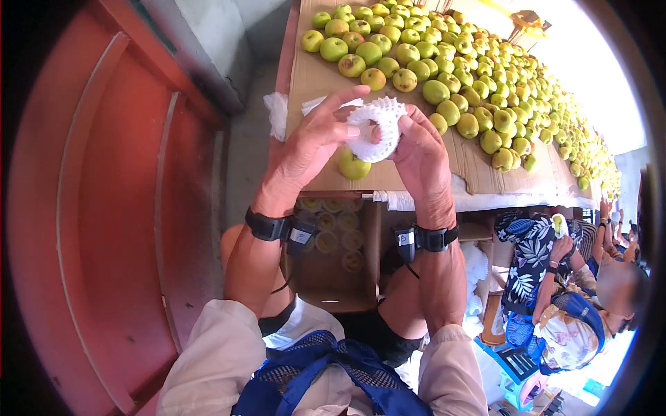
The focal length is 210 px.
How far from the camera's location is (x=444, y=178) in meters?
0.24

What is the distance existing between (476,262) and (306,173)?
2.183 feet

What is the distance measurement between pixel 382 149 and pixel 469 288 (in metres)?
0.69

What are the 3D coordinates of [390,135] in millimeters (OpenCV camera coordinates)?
(68, -92, 227)

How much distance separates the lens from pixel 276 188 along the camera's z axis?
0.26 m

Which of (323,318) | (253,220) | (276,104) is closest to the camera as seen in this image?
(253,220)

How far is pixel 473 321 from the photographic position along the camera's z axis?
0.57 metres

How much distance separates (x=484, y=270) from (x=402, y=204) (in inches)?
19.72

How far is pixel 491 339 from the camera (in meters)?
0.60

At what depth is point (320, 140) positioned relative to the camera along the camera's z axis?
217 mm

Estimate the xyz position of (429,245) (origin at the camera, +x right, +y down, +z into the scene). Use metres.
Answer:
(0.148, 0.045, 0.293)

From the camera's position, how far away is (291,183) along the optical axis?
26.7 cm

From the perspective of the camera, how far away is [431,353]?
10.32 inches

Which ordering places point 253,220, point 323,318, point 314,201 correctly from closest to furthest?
1. point 253,220
2. point 323,318
3. point 314,201

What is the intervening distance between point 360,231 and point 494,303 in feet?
2.14

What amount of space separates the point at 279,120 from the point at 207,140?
492mm

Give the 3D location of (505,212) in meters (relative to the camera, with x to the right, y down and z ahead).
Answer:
(0.639, -0.010, 0.586)

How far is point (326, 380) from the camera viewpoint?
0.804 ft

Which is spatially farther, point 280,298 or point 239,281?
point 280,298

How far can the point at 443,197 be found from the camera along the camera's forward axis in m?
0.26

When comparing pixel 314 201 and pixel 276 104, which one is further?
pixel 314 201

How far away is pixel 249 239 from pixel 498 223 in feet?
2.67
